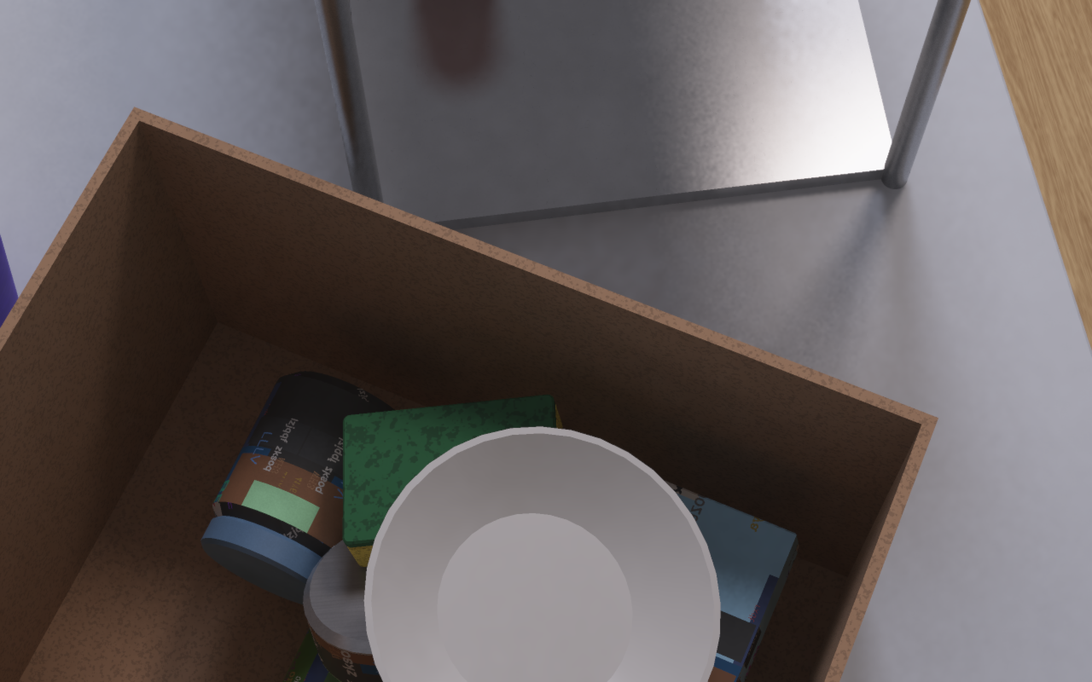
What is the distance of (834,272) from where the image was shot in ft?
3.473

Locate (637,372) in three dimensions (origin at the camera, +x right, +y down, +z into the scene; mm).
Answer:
(42, 15, 862)

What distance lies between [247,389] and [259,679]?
0.161m

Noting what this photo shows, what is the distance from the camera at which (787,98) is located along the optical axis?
109.1cm

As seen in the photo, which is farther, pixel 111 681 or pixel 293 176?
pixel 111 681

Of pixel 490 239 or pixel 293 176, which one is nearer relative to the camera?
pixel 293 176

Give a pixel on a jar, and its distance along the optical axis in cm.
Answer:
(287, 484), 89.0 cm

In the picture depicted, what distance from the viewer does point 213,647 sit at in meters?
0.969

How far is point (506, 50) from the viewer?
3.624 feet

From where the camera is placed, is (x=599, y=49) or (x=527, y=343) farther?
(x=599, y=49)

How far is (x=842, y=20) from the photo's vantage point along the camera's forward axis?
1112 millimetres

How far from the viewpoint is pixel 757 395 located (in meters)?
0.829

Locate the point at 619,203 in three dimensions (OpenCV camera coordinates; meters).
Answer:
(0.042, -0.078, 1.068)

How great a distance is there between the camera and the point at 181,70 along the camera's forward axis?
43.86 inches

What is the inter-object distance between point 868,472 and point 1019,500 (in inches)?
7.34

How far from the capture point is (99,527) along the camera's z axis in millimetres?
989

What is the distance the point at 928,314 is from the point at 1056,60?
1.035 m

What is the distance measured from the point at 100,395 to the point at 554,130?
12.26 inches
